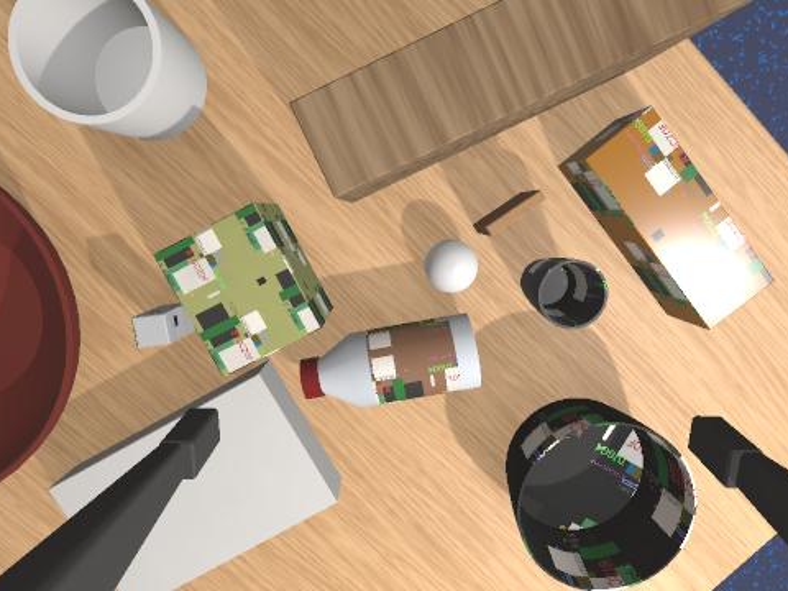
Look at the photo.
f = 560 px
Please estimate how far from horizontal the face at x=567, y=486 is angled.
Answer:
0°
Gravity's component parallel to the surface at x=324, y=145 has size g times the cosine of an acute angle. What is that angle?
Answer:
90°
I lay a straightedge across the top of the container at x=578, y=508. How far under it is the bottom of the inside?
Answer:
6.6 centimetres
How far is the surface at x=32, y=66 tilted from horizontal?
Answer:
89°
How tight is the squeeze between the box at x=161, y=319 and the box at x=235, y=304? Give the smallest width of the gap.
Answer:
2.4 centimetres
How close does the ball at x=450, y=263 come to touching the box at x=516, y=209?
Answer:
1.3 centimetres
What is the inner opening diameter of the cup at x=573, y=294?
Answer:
4.2 centimetres
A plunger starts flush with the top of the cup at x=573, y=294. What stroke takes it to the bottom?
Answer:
6.4 centimetres
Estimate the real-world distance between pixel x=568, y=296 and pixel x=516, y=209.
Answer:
9.3 centimetres
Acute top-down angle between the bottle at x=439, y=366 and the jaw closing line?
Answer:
11°
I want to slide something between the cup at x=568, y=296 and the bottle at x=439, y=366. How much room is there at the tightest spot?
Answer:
4.5 centimetres
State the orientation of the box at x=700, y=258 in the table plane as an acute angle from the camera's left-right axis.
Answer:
51°
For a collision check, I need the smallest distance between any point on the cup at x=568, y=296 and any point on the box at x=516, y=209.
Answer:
3.8 centimetres
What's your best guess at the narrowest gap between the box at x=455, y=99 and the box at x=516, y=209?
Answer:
4.7 centimetres
